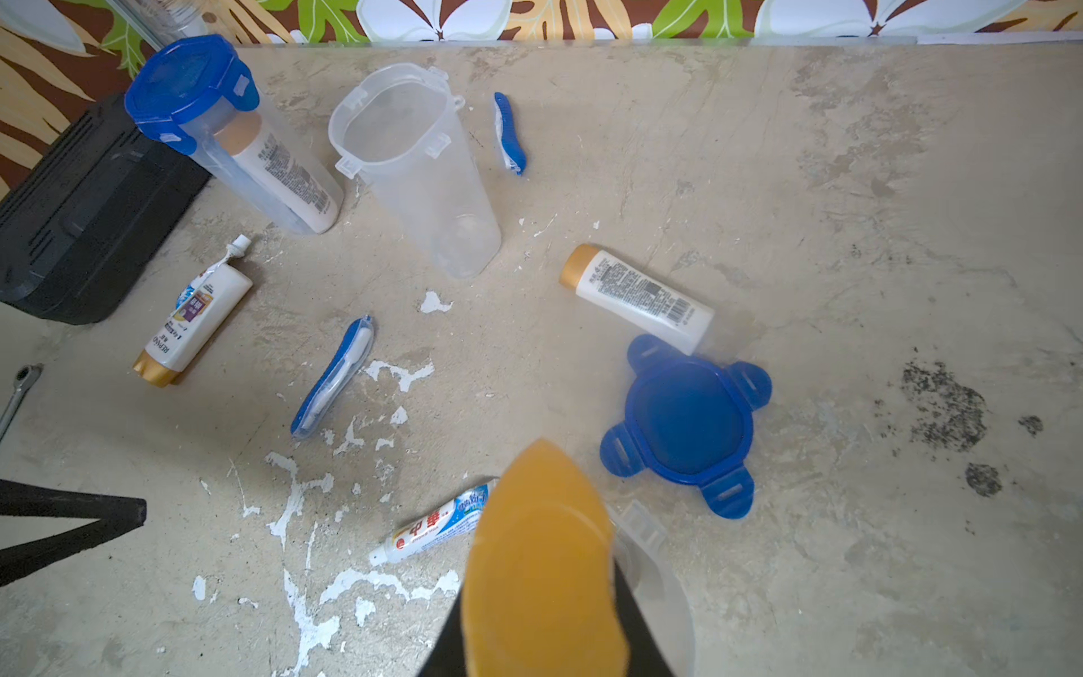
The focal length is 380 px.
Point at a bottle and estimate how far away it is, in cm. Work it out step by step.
Pixel: (205, 306)
Edge pixels: (181, 296), (217, 326)
Apparent span = √((217 - 181)² + (326 - 296)²) = 47 px
Physical span ≈ 4.5 cm
Depth = focal length × physical span / apparent span = 380 × 4.5 / 47 = 36.4 cm
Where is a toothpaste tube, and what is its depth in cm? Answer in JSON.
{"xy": [453, 520], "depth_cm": 26.6}
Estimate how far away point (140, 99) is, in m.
0.279
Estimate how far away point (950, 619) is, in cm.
21.7
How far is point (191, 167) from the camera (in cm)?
44.3
